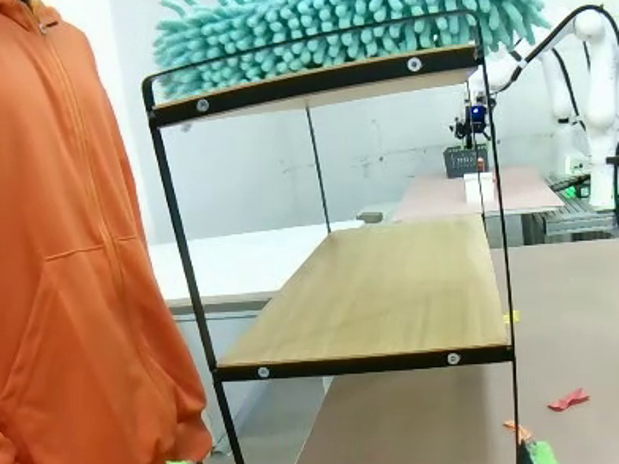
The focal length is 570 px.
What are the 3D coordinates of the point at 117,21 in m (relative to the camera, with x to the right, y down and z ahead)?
(-0.688, -0.775, 1.917)

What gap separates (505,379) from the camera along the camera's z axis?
603mm

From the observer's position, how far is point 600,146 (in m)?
1.82

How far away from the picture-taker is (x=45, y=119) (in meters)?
0.58

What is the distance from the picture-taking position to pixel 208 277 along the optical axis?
51.44 inches

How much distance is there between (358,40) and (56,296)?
407 millimetres

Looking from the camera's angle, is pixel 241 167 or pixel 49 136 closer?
pixel 49 136

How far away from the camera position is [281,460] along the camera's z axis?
6.610 ft

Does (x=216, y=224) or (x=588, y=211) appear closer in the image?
(x=588, y=211)

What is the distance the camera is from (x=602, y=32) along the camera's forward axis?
167.3 centimetres

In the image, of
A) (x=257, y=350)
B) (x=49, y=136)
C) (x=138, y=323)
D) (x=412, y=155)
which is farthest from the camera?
(x=412, y=155)

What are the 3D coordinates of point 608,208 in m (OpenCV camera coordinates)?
(1.041, -0.104, 1.821)

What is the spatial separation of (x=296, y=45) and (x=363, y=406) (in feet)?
1.31

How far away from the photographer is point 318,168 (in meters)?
3.67

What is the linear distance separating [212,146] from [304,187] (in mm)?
1153

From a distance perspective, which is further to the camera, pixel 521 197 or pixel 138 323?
pixel 521 197

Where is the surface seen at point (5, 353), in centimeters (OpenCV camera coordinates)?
(-32.2, 12.2, 53.9)

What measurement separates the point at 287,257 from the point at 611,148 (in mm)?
1237

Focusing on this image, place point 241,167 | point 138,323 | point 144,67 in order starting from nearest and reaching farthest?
point 138,323 < point 144,67 < point 241,167

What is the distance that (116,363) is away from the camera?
0.62 m

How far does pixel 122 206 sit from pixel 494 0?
20.20 inches

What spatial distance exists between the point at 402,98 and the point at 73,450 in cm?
322.3

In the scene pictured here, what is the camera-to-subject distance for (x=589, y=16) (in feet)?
5.48
